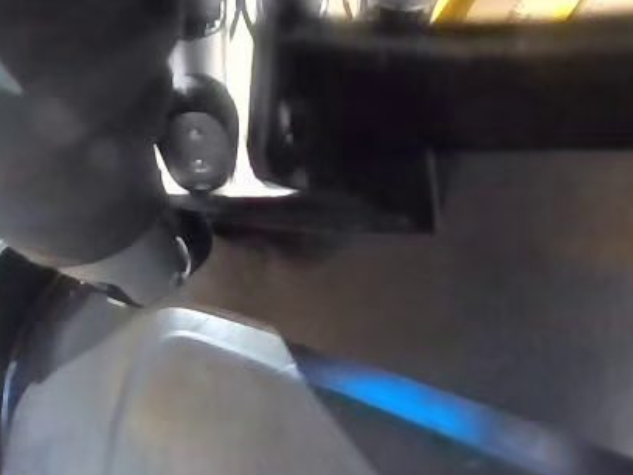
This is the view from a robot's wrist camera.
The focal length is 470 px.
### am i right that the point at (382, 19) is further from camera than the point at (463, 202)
no

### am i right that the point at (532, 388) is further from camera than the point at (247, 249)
no

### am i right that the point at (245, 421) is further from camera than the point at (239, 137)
yes

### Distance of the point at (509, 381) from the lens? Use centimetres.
10.1

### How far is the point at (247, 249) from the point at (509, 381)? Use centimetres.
6.8

